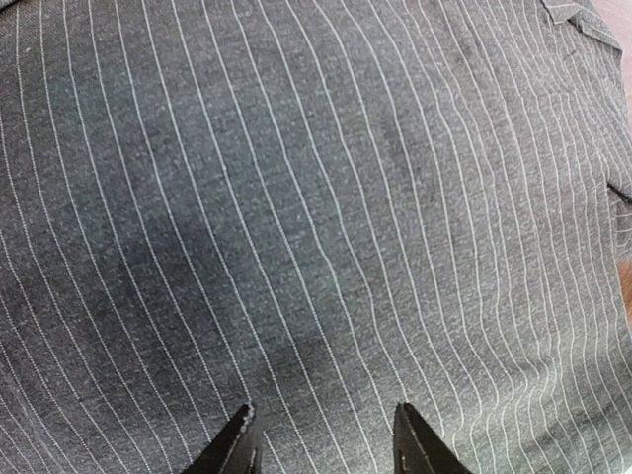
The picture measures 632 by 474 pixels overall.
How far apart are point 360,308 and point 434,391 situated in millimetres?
57

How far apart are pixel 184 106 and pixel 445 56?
0.120 metres

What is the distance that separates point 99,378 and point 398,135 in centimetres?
15.5

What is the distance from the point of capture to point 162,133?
0.104 metres

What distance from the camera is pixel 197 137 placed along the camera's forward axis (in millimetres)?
107

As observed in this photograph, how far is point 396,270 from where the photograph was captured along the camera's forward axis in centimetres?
13.3

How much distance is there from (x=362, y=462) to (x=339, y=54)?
180 millimetres

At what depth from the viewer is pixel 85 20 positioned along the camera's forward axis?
8.8cm

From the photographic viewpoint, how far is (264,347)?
11.9 centimetres

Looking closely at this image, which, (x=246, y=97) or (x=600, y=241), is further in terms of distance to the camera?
(x=600, y=241)

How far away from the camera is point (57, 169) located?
92mm

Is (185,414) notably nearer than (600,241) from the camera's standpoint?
Yes

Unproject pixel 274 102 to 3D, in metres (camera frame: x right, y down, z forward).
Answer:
(-0.019, -0.054, 0.114)

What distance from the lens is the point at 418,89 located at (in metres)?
0.130

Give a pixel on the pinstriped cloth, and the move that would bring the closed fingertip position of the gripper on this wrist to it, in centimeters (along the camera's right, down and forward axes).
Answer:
(316, 197), offset (-0.4, -7.1, 2.9)

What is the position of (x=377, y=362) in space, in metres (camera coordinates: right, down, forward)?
(0.022, 0.048, 0.130)

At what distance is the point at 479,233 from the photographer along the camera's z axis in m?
0.145

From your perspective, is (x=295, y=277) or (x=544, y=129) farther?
(x=544, y=129)
